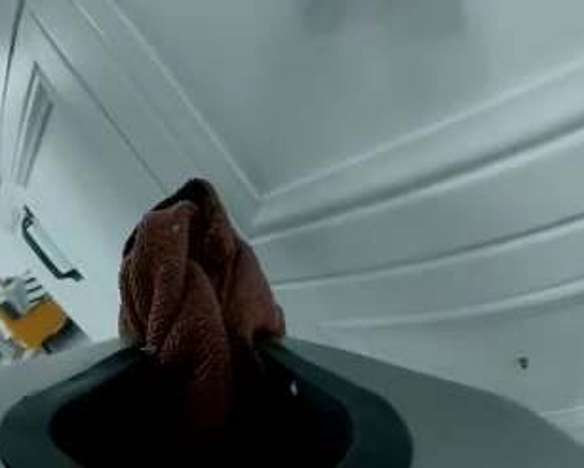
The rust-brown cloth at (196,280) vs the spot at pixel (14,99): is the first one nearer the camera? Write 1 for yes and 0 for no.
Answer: 1
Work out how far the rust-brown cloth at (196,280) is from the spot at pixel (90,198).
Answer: 166 millimetres
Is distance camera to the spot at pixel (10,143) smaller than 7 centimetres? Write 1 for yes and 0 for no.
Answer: 0
